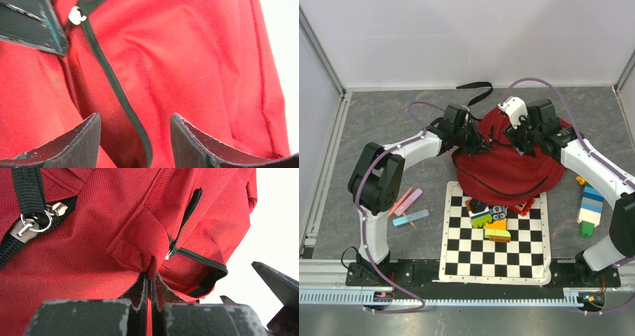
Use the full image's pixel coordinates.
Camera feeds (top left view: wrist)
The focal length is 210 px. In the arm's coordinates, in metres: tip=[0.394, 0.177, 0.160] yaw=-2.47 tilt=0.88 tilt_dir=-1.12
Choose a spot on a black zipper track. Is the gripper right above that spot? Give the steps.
Black zipper track: at (119, 93)
Going straight down, the gripper lands at: (121, 108)
Gap right in the picture ≈ -0.001 m
Gap up in the picture ≈ 0.016 m
Picture right, in the arm's axes = (cos(yaw), sin(yaw)) = (cos(-2.47), sin(-2.47)) = (-0.783, -0.622)
Picture up, in the arm's axes = (-sin(yaw), cos(yaw)) = (0.622, -0.783)
Move = gap right * picture right + gap up * picture up = -0.001 * (-0.783, -0.622) + 0.016 * (0.622, -0.783) = (0.011, -0.012) m
Goal = tip + move = (0.394, 0.177) + (0.011, -0.012) = (0.405, 0.165) m
Length of the move = sqrt(0.011^2 + (-0.012)^2) = 0.016 m
Lined up (within 0.02 m)? 0.016 < 0.02, so yes
